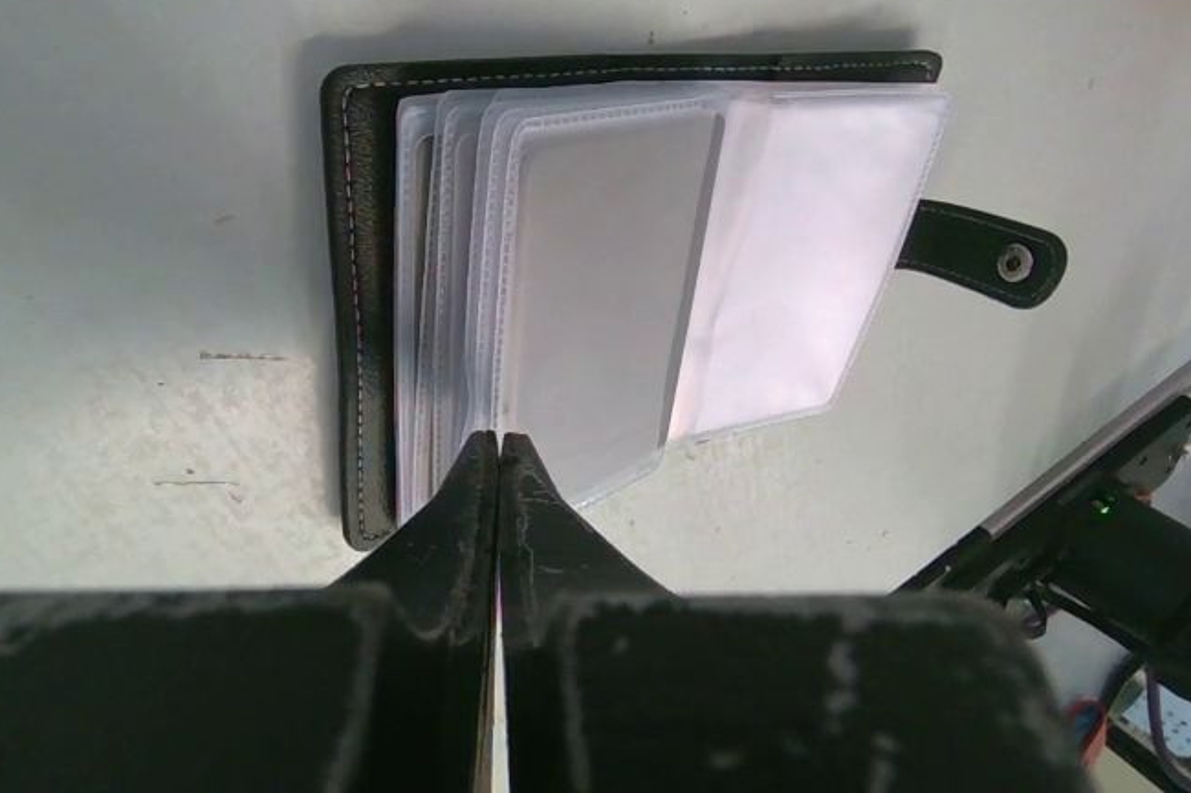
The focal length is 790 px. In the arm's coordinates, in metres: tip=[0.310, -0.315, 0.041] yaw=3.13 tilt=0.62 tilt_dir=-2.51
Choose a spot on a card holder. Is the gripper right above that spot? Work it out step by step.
Card holder: at (970, 248)
Spot straight below the gripper: (473, 421)
Offset right in the picture ≈ 0.144 m
Offset up in the picture ≈ 0.011 m
Picture right, in the arm's axes = (cos(yaw), sin(yaw)) = (cos(3.13), sin(3.13)) = (-1.000, 0.012)
Picture up, in the arm's axes = (-sin(yaw), cos(yaw)) = (-0.012, -1.000)
Move = offset right × picture right + offset up × picture up = 0.144 × (-1.000, 0.012) + 0.011 × (-0.012, -1.000) = (-0.144, -0.009) m
Goal = tip + move = (0.310, -0.315) + (-0.144, -0.009) = (0.166, -0.324) m
Length of the move = √((-0.144)² + (-0.009)²) = 0.144 m
Lined up (within 0.02 m)? 0.144 ≥ 0.02, so no
